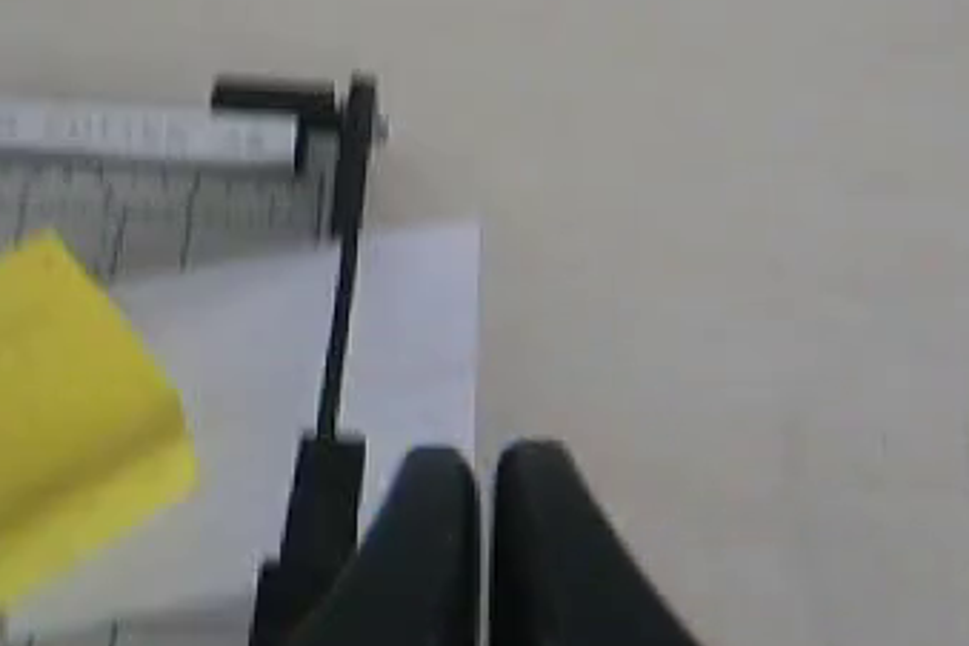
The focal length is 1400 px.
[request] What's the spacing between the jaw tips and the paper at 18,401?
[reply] 24.0cm.
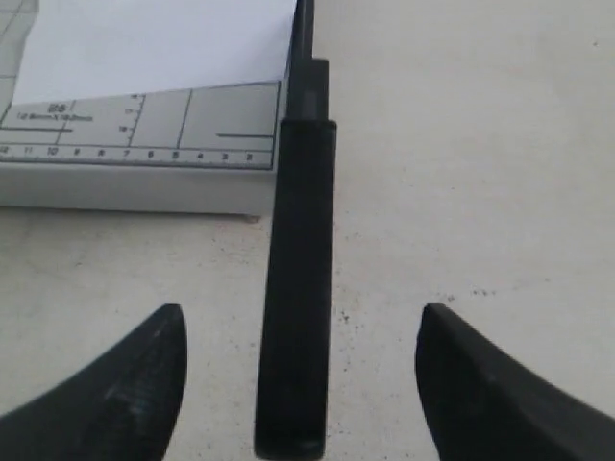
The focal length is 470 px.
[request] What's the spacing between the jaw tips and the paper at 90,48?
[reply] 19.0cm.
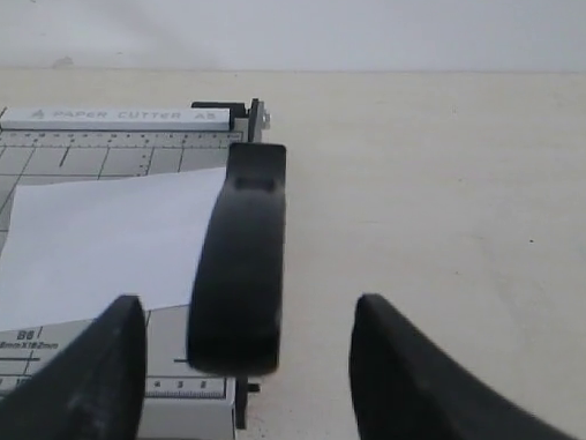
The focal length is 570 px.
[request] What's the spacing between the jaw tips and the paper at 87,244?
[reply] 21.9cm.
